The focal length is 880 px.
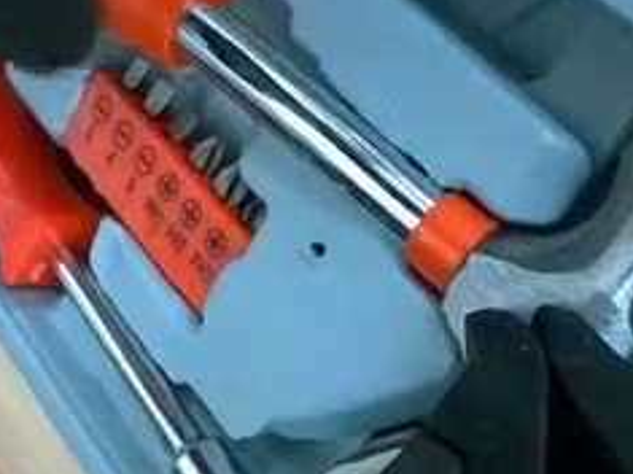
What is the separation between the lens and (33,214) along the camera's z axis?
0.533ft

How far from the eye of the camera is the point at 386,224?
12.1 centimetres

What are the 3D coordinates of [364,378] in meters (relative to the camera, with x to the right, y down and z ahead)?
(0.007, 0.020, 0.127)

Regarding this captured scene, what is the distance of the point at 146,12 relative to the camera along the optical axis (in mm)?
139

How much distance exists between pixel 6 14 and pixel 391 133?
52 millimetres

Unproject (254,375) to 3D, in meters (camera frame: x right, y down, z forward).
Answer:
(-0.009, 0.021, 0.140)

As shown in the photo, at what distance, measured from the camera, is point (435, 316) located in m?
0.118

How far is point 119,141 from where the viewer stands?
0.153 meters

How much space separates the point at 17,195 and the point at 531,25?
0.317ft

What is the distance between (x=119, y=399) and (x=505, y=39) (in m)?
0.092

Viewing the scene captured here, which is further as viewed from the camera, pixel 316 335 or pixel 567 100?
pixel 316 335

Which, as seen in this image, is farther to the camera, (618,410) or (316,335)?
(316,335)

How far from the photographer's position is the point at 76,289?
0.163 m

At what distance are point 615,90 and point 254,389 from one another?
0.072 meters

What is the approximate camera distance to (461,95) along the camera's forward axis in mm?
114

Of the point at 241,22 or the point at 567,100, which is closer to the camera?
the point at 567,100

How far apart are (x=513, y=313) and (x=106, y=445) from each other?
8.5cm

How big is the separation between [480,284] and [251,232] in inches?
1.67

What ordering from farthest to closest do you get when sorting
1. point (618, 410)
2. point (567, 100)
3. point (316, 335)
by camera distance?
point (316, 335)
point (567, 100)
point (618, 410)

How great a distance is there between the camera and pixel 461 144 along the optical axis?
0.375 feet

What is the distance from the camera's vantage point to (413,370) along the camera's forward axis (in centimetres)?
12.1

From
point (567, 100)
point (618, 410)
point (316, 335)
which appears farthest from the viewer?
point (316, 335)

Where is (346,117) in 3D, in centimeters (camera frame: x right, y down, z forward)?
(0.5, -1.7, 12.5)
